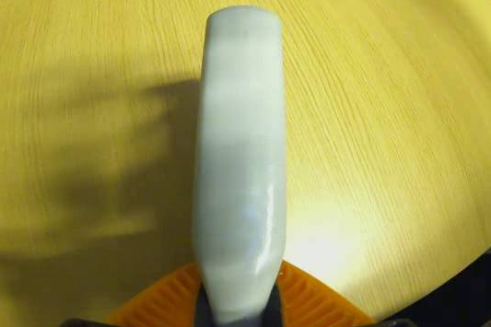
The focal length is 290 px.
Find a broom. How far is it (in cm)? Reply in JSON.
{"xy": [239, 159], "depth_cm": 9.4}
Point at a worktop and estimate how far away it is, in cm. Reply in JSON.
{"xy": [32, 94], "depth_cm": 19.0}
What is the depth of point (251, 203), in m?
0.090
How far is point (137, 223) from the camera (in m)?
0.168
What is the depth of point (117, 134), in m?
0.188
